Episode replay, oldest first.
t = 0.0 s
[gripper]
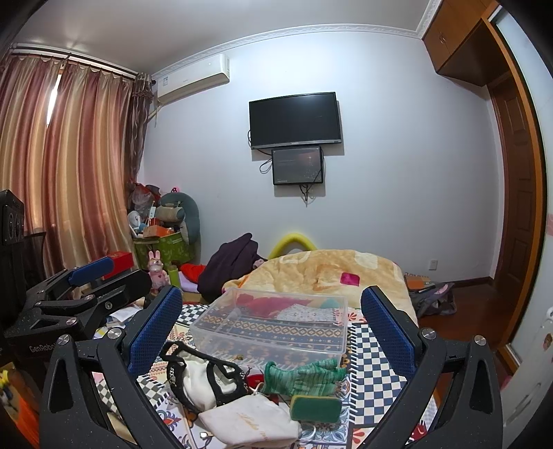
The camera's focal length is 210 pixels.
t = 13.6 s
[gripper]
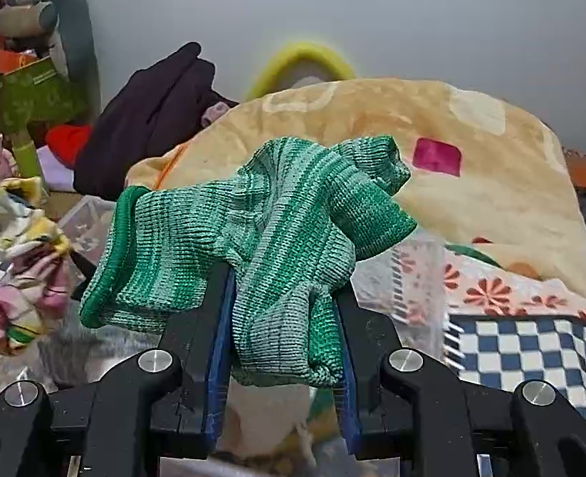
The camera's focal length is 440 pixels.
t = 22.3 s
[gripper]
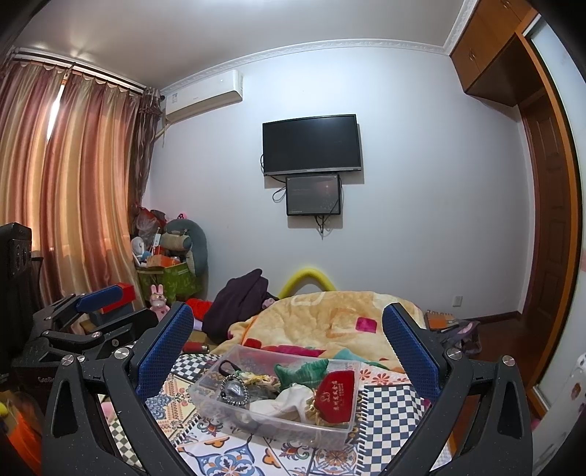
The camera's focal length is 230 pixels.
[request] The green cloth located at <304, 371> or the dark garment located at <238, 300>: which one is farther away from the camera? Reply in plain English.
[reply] The dark garment lies farther out.
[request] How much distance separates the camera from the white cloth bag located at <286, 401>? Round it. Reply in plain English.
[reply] The white cloth bag located at <286, 401> sits about 0.3m away.
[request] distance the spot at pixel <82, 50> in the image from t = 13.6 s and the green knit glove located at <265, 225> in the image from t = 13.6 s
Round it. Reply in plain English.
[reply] Close to 1.8m.
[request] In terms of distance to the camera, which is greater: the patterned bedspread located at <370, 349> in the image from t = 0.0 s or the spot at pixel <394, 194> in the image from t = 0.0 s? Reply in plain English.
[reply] It would be the spot at pixel <394, 194> in the image from t = 0.0 s.
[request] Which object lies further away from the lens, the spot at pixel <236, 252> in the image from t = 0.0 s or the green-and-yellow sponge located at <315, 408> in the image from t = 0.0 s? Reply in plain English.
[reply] The spot at pixel <236, 252> in the image from t = 0.0 s, it's more distant.
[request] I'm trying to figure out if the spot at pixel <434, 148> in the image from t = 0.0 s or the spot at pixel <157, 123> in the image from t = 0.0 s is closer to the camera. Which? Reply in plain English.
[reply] The nearer one is the spot at pixel <434, 148> in the image from t = 0.0 s.
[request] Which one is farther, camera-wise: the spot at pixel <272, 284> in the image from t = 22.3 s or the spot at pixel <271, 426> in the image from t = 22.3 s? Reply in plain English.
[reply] That would be the spot at pixel <272, 284> in the image from t = 22.3 s.
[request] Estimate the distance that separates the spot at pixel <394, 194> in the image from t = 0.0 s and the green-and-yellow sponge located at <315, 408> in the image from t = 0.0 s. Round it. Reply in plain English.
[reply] They're about 1.7m apart.
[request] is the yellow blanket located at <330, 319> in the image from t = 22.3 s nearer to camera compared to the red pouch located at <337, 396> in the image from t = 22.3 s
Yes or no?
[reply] no
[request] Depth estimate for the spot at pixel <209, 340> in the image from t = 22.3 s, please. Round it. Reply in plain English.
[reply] The depth is 1.0m.
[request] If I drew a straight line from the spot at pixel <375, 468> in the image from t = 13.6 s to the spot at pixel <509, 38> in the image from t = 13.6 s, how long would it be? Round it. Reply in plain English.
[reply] Roughly 1.5m in a straight line.
